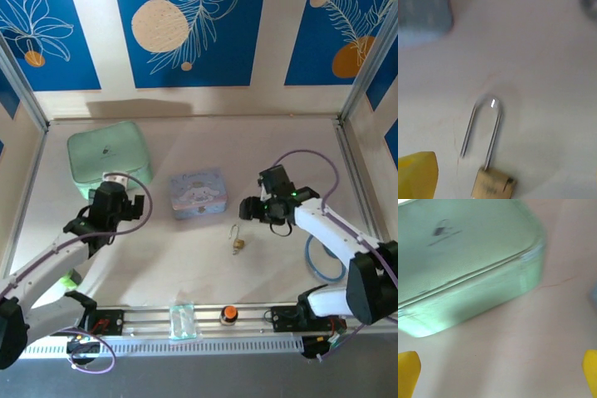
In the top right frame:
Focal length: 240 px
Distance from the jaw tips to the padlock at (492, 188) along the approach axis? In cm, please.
5cm
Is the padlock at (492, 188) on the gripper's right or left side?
Left
